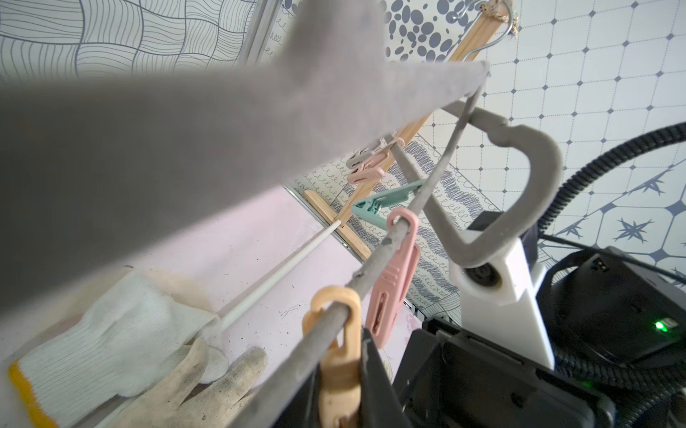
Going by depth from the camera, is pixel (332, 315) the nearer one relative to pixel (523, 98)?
Yep.
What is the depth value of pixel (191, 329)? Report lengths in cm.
26.2 centimetres.
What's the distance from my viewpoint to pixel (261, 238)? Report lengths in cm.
43.2 centimetres.
